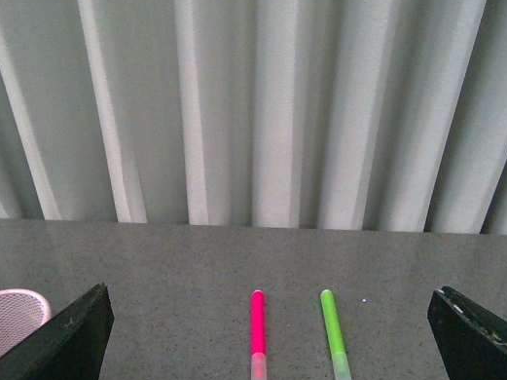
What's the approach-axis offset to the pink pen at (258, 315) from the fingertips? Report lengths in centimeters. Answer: 25.8
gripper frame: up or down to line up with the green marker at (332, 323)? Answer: down
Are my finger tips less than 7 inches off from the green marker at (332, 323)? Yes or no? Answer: No
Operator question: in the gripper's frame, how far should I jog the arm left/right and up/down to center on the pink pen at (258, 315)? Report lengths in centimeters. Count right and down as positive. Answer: (2.2, 26.6)
